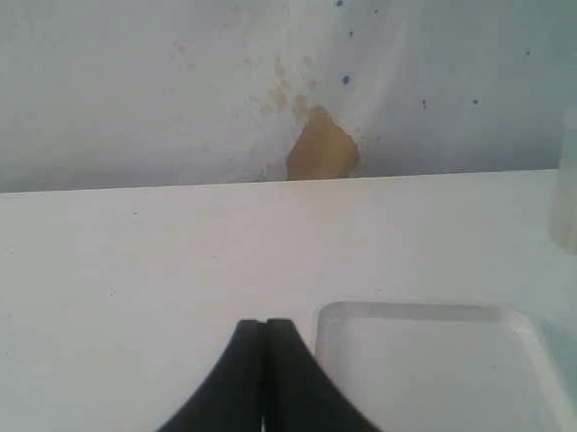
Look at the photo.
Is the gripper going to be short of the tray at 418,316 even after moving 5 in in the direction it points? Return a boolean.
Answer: true
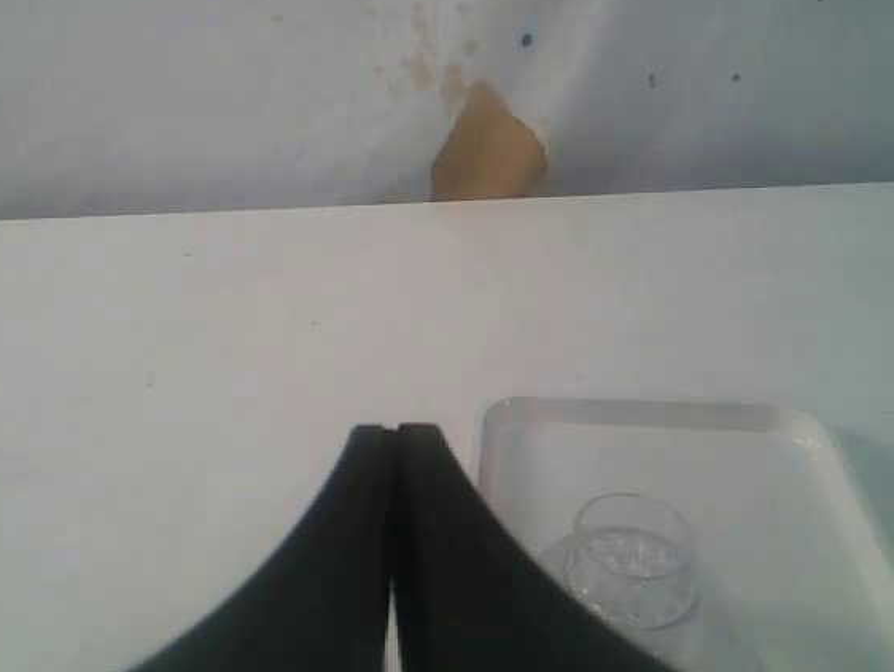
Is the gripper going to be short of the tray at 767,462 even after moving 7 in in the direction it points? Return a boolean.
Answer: true
